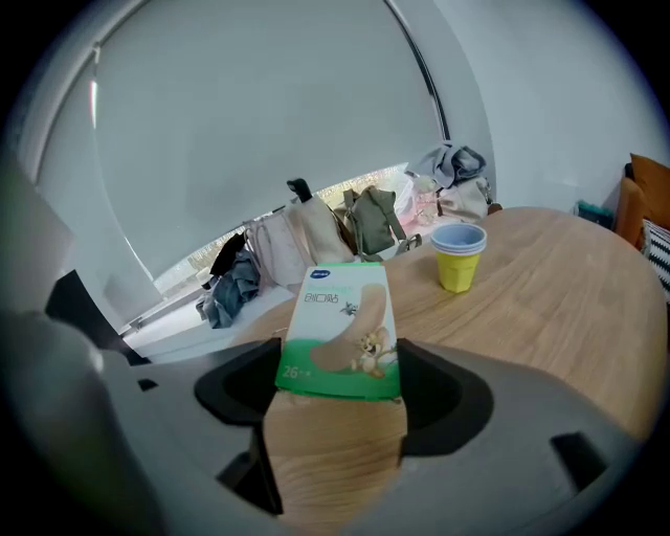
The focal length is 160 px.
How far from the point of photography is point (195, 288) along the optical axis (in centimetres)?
77.8

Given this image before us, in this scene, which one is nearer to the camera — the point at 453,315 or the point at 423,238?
the point at 453,315

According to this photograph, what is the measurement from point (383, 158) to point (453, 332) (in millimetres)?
714

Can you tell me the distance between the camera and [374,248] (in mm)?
508

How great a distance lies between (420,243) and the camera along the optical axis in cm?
48.5

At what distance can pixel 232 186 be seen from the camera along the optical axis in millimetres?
529

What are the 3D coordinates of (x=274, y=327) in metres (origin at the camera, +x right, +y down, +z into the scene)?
(-0.125, 0.128, 0.284)

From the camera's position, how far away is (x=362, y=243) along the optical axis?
508mm

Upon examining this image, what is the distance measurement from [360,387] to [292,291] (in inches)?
17.19

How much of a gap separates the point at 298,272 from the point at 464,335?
40.8 centimetres

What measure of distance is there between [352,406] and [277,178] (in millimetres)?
697

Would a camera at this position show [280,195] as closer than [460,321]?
No

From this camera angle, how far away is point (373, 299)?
0.336 feet

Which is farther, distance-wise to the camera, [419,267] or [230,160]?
[230,160]

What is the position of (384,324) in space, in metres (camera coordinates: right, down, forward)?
(0.029, 0.039, 0.092)

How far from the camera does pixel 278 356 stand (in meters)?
0.078

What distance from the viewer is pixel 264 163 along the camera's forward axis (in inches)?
20.58

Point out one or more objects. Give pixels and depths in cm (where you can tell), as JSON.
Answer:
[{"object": "oval wooden table", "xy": [565, 305]}, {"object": "green-and-white plaster box", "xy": [340, 326], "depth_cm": 9.3}]
